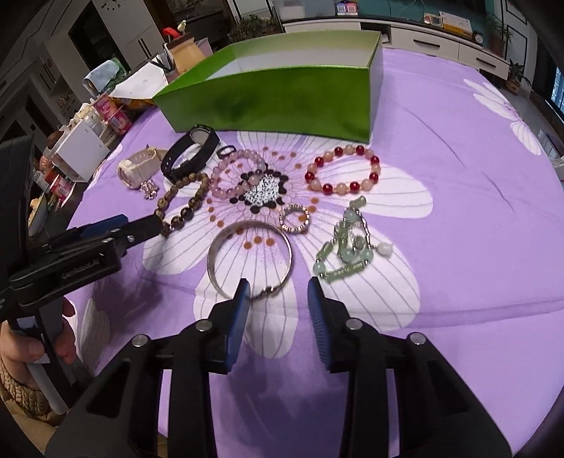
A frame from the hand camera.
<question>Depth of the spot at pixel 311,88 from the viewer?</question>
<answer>14.9 centimetres</answer>
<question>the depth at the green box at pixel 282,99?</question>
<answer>17.1 centimetres</answer>
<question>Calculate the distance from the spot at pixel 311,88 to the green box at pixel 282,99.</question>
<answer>3.2 centimetres</answer>
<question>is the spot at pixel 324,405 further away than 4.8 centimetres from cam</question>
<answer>yep</answer>
